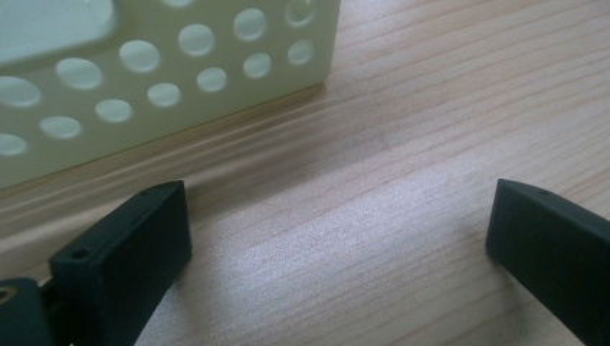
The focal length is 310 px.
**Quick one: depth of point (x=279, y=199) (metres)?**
0.106

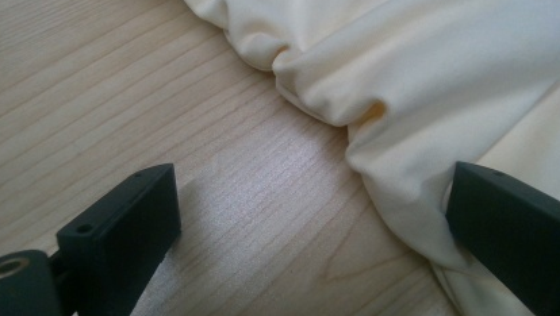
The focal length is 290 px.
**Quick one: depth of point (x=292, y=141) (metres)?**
0.110

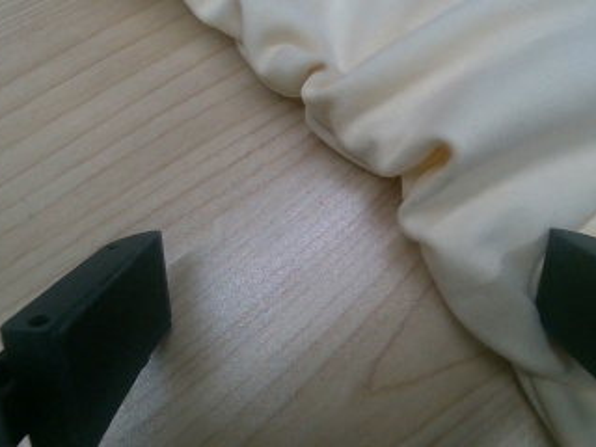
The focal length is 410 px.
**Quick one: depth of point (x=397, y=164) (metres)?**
0.091

